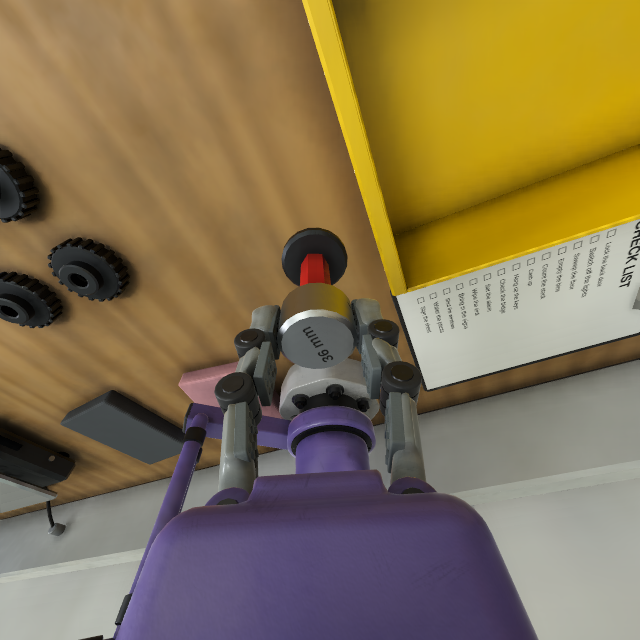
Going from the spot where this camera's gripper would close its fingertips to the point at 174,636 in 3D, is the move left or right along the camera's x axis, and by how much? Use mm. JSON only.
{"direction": "left", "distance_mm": 19}

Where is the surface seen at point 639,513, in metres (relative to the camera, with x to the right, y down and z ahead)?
(0.517, 0.313, 0.449)

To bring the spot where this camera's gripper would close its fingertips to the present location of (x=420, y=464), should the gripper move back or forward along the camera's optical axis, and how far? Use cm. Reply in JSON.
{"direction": "back", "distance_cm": 5.6}

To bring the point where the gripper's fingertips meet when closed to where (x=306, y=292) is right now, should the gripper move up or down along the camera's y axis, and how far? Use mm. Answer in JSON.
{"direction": "up", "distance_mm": 18}

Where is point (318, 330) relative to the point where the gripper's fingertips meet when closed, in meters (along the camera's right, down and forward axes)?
(0.001, -0.001, -0.013)

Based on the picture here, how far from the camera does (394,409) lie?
0.272 feet

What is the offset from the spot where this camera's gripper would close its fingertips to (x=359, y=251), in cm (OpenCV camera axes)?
(4.5, -8.1, 17.5)

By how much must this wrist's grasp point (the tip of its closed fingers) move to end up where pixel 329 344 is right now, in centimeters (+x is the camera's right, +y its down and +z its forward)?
(0.5, 0.5, -0.7)

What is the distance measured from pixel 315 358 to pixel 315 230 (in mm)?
84

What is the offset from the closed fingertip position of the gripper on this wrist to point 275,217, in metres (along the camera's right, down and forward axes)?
(-0.044, -0.109, 0.149)

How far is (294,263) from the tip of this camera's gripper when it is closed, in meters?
0.069

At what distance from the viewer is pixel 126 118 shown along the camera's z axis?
227mm

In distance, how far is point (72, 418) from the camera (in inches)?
17.67

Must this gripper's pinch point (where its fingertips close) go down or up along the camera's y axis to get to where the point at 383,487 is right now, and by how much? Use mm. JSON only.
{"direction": "down", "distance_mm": 29}

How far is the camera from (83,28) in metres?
0.195

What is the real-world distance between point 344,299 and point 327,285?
1.0cm

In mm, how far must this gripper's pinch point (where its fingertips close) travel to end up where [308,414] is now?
251

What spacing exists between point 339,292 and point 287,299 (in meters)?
0.025

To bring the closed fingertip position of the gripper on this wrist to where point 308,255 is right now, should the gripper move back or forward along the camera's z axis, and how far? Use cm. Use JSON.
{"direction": "forward", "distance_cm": 4.4}

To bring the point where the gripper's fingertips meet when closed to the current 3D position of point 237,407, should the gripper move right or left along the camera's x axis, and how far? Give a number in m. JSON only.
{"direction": "left", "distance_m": 0.025}
